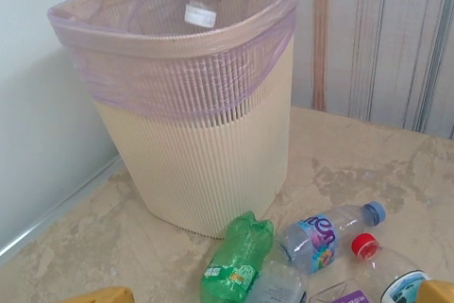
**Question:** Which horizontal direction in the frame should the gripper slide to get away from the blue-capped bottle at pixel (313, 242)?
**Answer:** left

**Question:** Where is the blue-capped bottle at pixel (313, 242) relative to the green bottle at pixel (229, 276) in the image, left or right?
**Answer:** right

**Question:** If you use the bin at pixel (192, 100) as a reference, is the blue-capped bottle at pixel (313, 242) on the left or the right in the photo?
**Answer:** right

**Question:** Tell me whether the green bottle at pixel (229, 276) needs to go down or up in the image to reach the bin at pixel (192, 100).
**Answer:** up

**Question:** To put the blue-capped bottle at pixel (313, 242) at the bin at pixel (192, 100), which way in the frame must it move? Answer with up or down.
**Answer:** up

